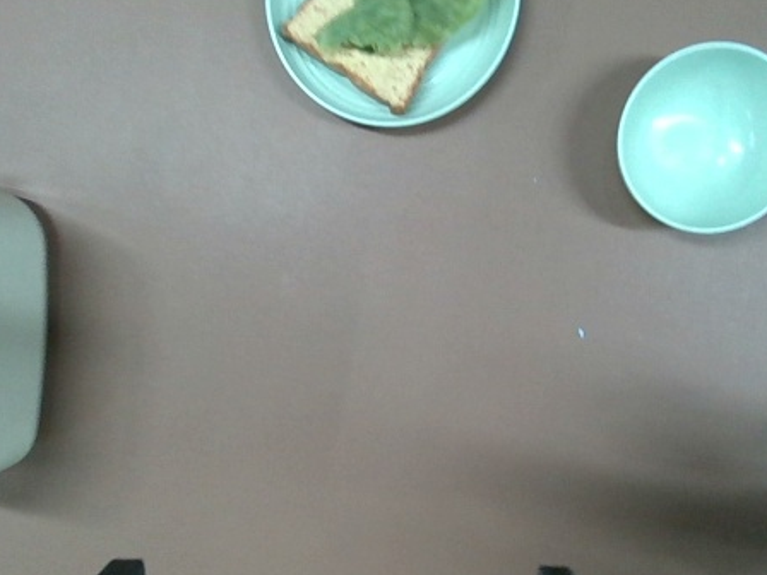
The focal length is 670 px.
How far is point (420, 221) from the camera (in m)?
0.560
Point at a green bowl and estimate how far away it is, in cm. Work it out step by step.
Position in the image: (714, 120)
Opposite edges: (713, 43), (713, 231)
Apparent span = 231 - 43 = 188 px
Physical span ≈ 13.5 cm
Distance from the camera = focal length * physical span / apparent span = 670 * 13.5 / 188 = 48.1 cm
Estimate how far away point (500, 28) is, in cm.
51.6
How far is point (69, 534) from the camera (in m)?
0.626
